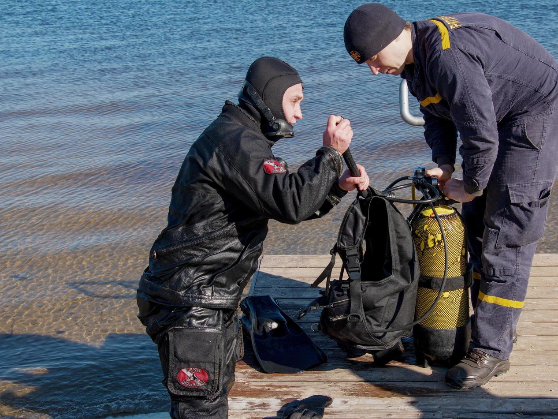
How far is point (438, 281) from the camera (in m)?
3.113
